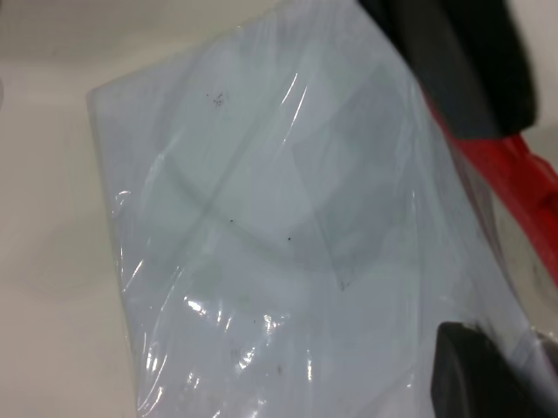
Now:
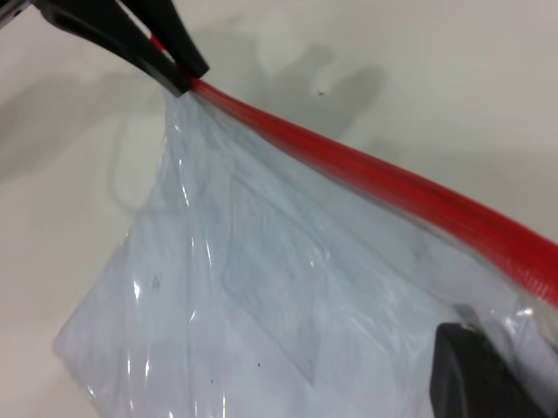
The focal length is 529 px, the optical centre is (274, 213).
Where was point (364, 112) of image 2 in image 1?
out of view
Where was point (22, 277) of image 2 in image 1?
[33, 215]
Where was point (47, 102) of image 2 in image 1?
out of view
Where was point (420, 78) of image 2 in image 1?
out of view
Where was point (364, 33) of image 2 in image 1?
out of view
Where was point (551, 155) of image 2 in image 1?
out of view
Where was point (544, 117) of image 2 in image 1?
out of view
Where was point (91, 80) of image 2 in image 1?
out of view
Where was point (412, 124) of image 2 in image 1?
out of view
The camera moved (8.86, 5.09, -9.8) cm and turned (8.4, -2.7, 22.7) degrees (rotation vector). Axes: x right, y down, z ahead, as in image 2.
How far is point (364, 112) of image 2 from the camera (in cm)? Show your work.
Same point in image 1: out of view, so can't triangulate
Estimated depth ≈ 33.0 cm
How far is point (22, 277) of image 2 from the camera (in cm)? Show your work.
Same point in image 1: (33, 215)
Lens distortion: small
With the camera's turn undone = (33, 215) rotated by (-8.4, 2.7, -22.7) degrees = (91, 379)
Shift in y = 379 − 277 = 102 px
Pixels from centre = 379 − 213 = 166 px
Depth = (focal length × move down − pixels from centre × move ahead) / shift = (529 × 5.09 − 166 × (-9.8)) / 102 = (2692.61 − (-1626.8)) / 102 = 4319.41 / 102 = 42.3 cm
